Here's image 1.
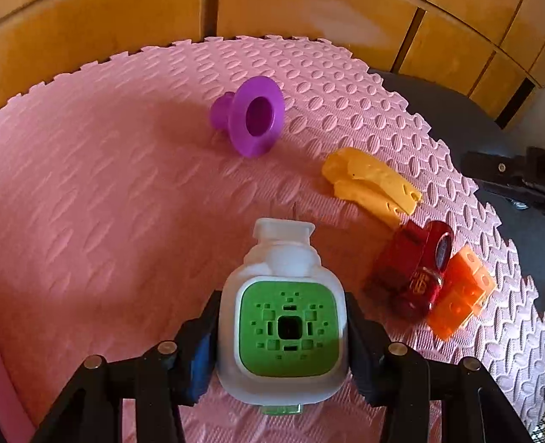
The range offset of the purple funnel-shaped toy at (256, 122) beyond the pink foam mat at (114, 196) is 0.02m.
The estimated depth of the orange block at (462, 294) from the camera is 0.12m.
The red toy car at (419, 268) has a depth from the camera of 0.12m.
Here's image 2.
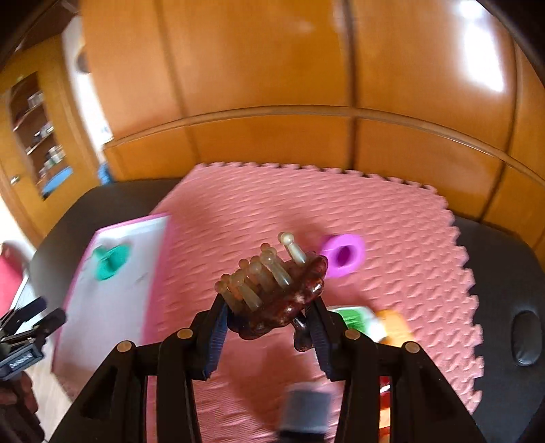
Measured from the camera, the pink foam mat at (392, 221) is 0.29m away.
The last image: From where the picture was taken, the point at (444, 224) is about 0.27m away.
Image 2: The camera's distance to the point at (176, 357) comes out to 0.06m.
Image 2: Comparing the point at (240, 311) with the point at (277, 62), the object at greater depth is the point at (277, 62).
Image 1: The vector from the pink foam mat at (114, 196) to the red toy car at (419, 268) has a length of 0.19m.
